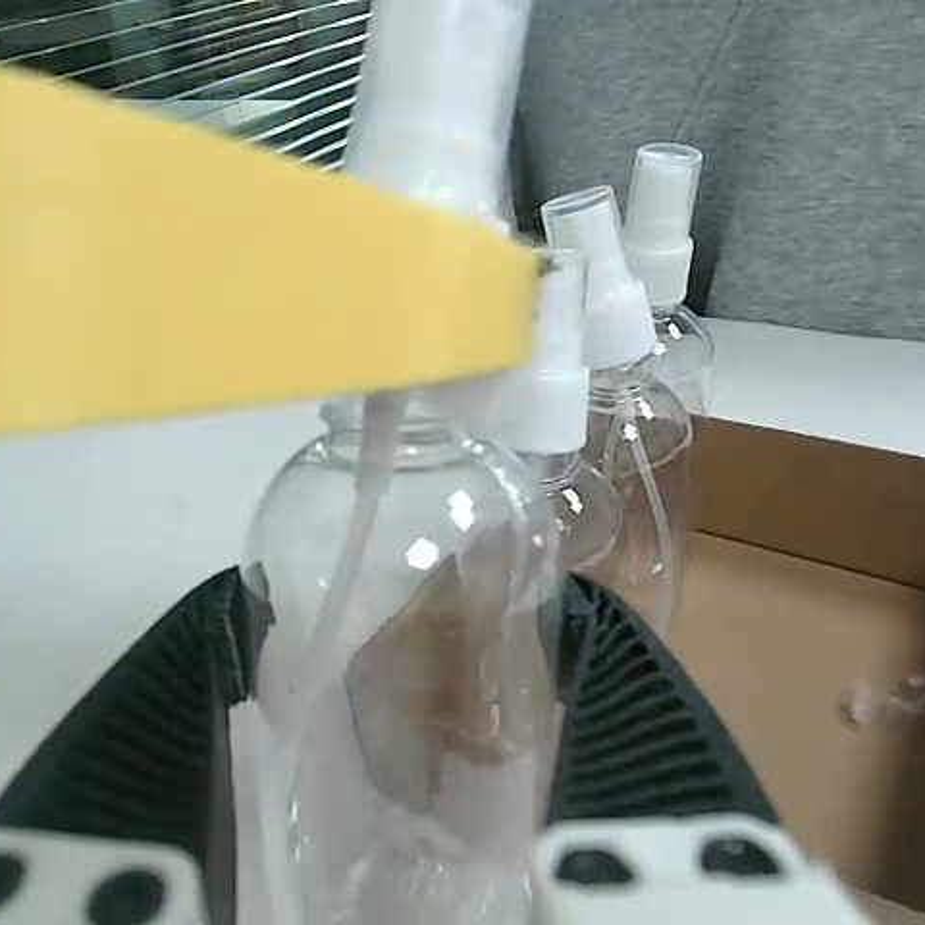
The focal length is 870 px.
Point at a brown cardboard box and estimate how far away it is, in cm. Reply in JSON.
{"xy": [856, 569], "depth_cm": 29.1}
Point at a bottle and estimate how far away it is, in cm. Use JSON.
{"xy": [660, 241], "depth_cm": 23.8}
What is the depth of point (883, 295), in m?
0.402
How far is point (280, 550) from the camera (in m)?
0.119
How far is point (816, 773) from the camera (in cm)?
24.1
